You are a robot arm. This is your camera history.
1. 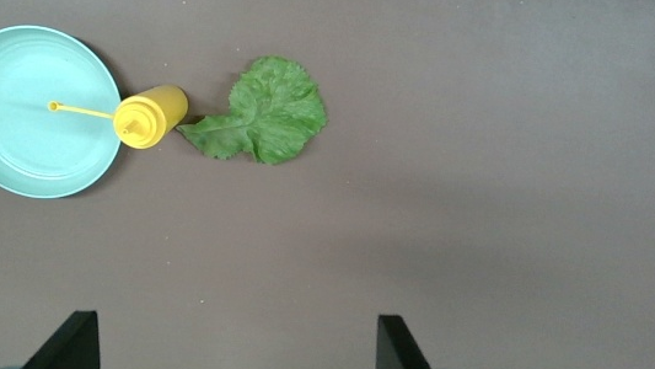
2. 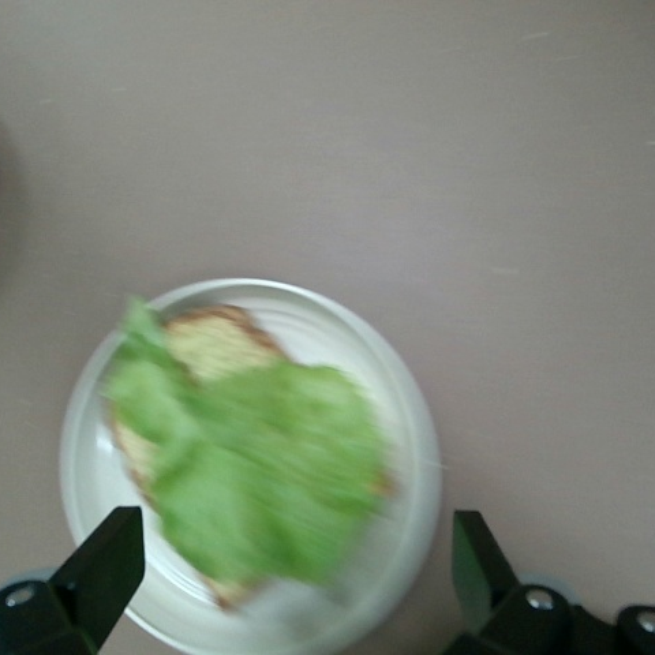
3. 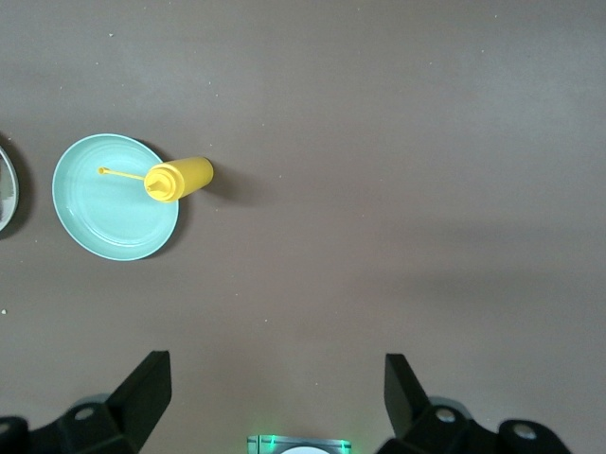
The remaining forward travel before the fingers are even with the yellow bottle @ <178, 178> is 28 cm.
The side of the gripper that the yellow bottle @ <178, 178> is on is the left.
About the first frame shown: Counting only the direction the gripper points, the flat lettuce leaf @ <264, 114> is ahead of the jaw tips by 39 cm.
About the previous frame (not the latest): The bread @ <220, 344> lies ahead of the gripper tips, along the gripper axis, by 13 cm.
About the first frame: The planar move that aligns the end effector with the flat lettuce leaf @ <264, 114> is 0 cm right and 6 cm up.
